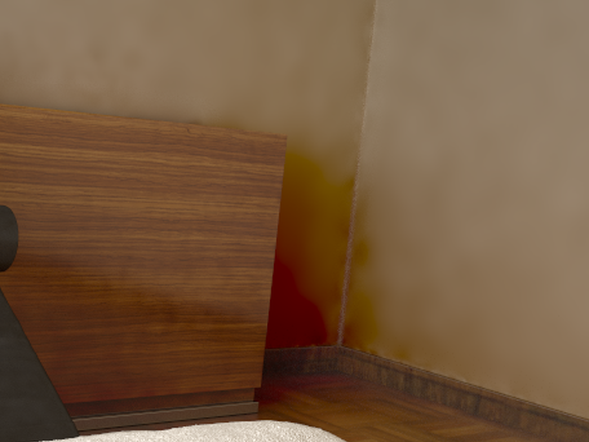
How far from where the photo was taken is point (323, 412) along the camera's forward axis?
381 centimetres

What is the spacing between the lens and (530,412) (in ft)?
12.7

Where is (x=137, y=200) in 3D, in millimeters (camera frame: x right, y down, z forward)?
(-452, -58, 3267)

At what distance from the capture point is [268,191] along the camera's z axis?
11.8 ft

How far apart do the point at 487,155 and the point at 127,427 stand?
5.20 feet

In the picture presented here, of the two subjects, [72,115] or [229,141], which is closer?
[72,115]

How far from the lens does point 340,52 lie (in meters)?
4.35

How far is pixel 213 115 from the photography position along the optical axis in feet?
13.0

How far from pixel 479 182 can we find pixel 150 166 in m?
1.32

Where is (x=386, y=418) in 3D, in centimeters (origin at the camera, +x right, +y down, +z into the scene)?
(30, 65, 384)

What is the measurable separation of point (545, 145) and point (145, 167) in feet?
4.61

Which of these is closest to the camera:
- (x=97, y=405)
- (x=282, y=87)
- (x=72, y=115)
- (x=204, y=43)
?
(x=72, y=115)

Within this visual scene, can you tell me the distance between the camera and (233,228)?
11.6 feet

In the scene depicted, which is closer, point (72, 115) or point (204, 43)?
point (72, 115)

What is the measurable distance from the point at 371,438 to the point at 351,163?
1.28m

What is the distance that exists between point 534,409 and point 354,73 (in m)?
1.42

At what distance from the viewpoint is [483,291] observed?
13.2ft

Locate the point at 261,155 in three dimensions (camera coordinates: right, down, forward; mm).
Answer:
(-104, -205, 3563)

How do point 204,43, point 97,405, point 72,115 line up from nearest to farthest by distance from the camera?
point 72,115, point 97,405, point 204,43

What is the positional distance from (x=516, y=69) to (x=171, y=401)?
64.2 inches

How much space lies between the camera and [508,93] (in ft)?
13.0

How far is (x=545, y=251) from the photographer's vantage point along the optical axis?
3.85 metres
